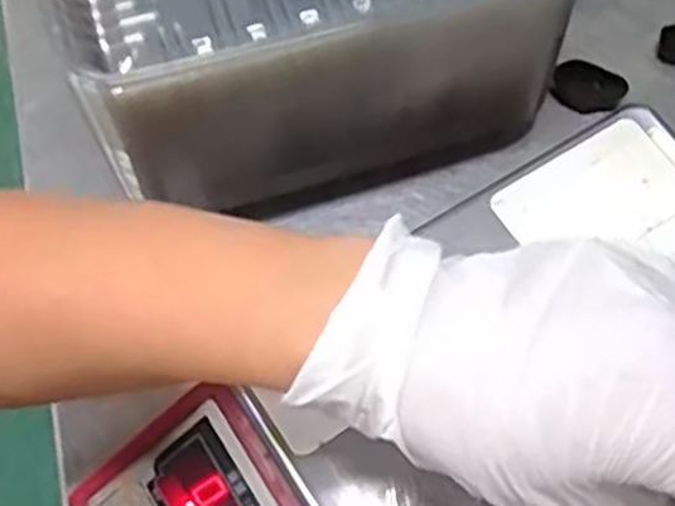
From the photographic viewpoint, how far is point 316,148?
0.459 metres

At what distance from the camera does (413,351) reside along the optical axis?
242 mm

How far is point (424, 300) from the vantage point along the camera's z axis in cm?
24.8

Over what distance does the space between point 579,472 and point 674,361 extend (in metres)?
0.040

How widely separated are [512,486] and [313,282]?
0.261 ft

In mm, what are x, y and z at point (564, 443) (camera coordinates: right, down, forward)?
(61, 50, 236)

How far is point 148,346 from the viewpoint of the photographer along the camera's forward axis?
27.1 cm

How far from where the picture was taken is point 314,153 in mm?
462

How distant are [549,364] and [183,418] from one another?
0.656 feet

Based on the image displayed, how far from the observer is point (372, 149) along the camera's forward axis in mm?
477

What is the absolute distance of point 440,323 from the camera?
9.61 inches

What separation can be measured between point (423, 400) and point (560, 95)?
31.8 cm

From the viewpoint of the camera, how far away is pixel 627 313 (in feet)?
0.815

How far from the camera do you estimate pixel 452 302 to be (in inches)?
9.76

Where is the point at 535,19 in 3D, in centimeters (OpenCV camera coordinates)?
(9.8, -11.4, 43.4)

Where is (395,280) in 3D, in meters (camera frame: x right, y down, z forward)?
(0.017, 0.008, 0.248)

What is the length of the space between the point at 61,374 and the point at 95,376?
0.52 inches
